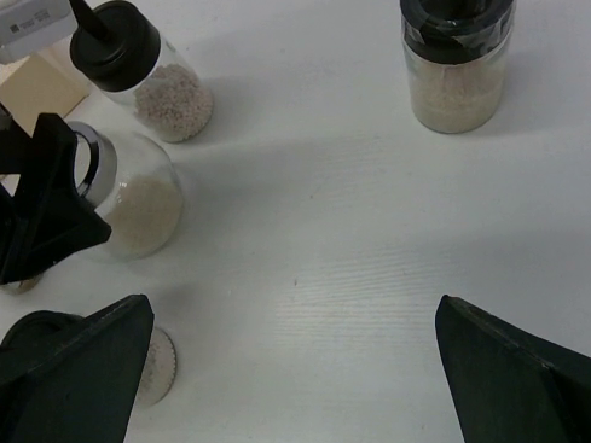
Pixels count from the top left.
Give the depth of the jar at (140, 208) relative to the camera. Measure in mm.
Roughly 349 millimetres.

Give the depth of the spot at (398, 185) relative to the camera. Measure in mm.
Roughly 353 millimetres.

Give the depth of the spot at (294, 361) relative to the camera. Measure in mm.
Roughly 336 millimetres.

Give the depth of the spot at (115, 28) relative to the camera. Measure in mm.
Roughly 330 millimetres.

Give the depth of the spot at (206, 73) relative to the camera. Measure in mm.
Roughly 439 millimetres.

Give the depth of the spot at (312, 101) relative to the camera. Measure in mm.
Roughly 396 millimetres.

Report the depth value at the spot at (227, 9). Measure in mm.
Roughly 454 millimetres from the viewpoint.

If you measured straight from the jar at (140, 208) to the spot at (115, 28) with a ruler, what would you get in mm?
My estimate is 125 millimetres.

